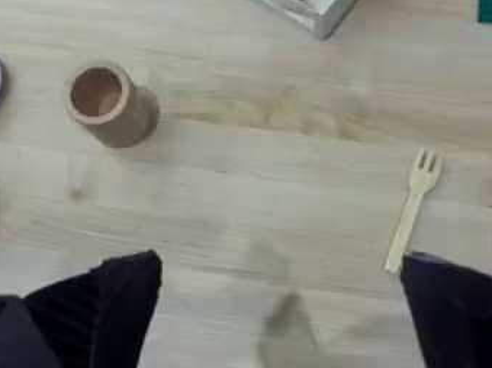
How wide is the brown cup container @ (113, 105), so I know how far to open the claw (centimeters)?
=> 5 centimeters
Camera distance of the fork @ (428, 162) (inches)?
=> 18 inches
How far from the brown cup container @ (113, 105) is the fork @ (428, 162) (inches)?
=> 11 inches
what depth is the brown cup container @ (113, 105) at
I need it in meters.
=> 0.47 meters
